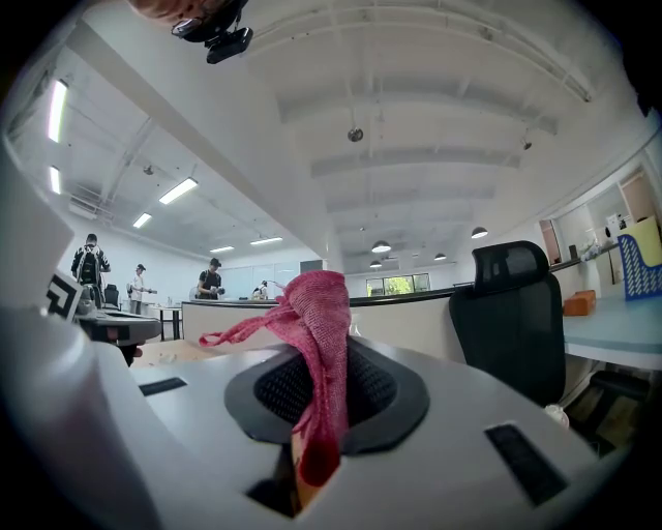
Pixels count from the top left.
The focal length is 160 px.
I need to know if the cloth near (322,307) is closer than 4.6 centimetres to the camera.
=> No
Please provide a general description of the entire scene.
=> A wide-angle view shows a bright indoor workspace with a white ceiling and a crumpled pinkish-red fabric item in the foreground. A black mesh-backed chair stands to the right near a table, and several people are visible in the background on the left. Low partitions and hanging lamps can also be seen further back.
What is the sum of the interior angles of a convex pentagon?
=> The interior angles of a convex pentagon sum to 540 degrees.
What depth would a depth sensor at the camera report for pixel (290,269)?
=> The camera is 524 centimetres from pixel (290,269).
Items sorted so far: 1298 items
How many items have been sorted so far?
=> 1298 items
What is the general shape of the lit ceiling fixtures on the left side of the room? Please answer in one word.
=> Rectangular
By what amount is pixel (409,183) deeper than pixel (300,135)?
=> Pixel (409,183) is farther by 117 centimetres.
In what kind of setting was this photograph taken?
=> The photograph was taken indoors, in an office-like workspace.
